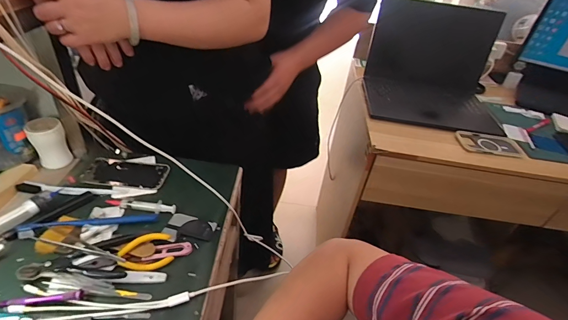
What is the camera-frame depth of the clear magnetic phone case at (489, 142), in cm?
77.7
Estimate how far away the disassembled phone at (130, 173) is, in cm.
59.6
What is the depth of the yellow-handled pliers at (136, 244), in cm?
44.8
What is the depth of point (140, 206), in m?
0.533
